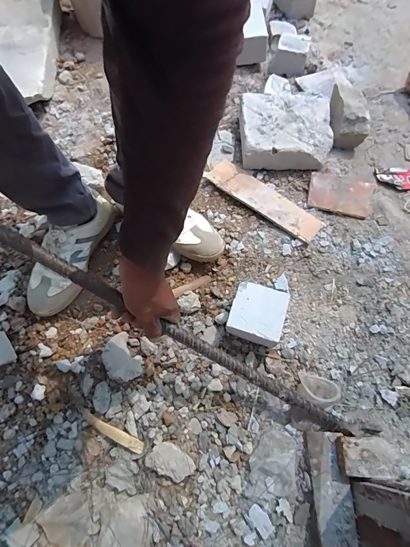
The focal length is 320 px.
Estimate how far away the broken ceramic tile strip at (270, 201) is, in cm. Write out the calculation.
Edge pixels: (213, 167), (316, 234)
Real size: about 29.7 cm
Size in pixels = sqrt((316 - 213)^2 + (234 - 167)^2) = 123 px
Distance from the camera = focal length * real size / size in pixels = 320 * 29.7 / 123 = 77.3 cm
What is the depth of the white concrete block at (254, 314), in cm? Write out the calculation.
Edge pixels: (267, 287), (250, 342)
Real size: about 11.0 cm
Size in pixels = sqrt((267 - 250)^2 + (342 - 287)^2) = 58 px
Distance from the camera = focal length * real size / size in pixels = 320 * 11.0 / 58 = 60.7 cm
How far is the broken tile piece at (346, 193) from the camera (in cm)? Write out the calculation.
Edge pixels: (308, 188), (370, 201)
Real size: about 15.5 cm
Size in pixels = sqrt((370 - 308)^2 + (201 - 188)^2) = 63 px
Distance from the camera = focal length * real size / size in pixels = 320 * 15.5 / 63 = 78.7 cm
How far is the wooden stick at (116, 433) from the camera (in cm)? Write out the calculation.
Edge pixels: (81, 412), (143, 450)
Real size: about 12.8 cm
Size in pixels = sqrt((143 - 81)^2 + (450 - 412)^2) = 73 px
Distance from the camera = focal length * real size / size in pixels = 320 * 12.8 / 73 = 56.1 cm
